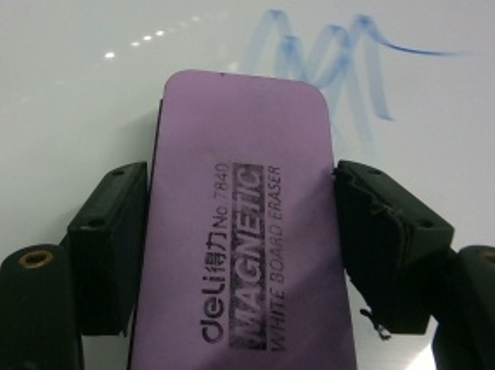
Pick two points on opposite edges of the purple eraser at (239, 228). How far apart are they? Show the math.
Physical span ≈ 4.2 cm
Edge pixels: (149, 228), (336, 228)
Span in pixels = 336 - 149 = 187 px
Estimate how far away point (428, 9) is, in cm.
17.8
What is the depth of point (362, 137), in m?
0.143
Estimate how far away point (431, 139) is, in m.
0.145
